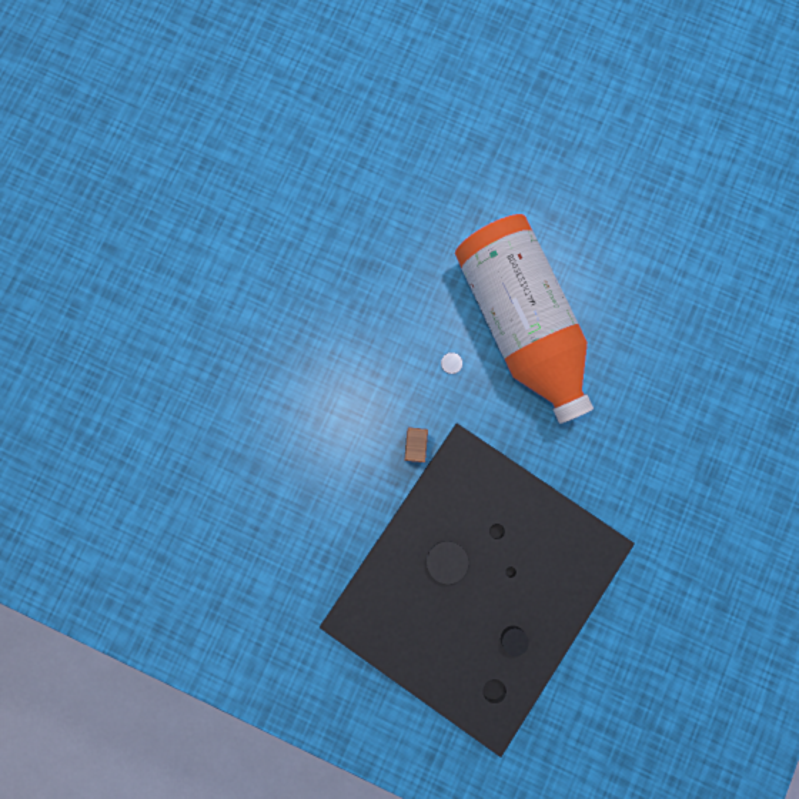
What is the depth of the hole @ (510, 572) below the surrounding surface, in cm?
1 cm
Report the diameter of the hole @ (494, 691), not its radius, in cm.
2 cm
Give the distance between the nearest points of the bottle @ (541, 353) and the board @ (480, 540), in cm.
5 cm
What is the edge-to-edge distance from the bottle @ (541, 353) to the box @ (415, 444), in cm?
9 cm
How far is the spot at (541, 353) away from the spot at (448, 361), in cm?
9 cm
